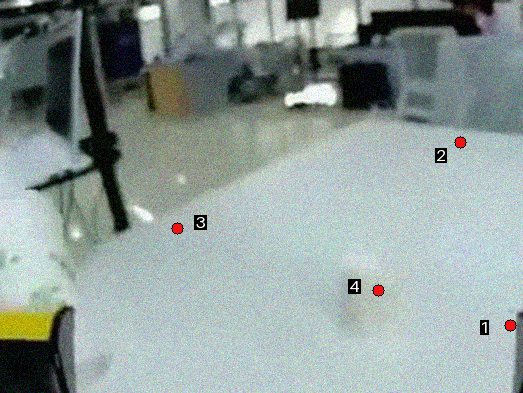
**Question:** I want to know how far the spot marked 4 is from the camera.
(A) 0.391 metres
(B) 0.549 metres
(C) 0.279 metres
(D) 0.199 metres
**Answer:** (A) 0.391 metres

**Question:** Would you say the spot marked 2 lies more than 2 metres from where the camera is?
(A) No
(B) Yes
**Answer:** (A) No

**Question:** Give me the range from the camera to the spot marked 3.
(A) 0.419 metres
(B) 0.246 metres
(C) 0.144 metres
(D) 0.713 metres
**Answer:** (D) 0.713 metres

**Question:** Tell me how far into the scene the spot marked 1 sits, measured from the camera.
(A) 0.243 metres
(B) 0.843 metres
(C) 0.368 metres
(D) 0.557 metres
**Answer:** (C) 0.368 metres

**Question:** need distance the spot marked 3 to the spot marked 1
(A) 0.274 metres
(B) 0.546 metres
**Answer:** (B) 0.546 metres

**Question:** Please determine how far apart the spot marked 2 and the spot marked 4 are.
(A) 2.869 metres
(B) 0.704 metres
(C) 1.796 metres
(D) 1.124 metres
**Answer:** (B) 0.704 metres

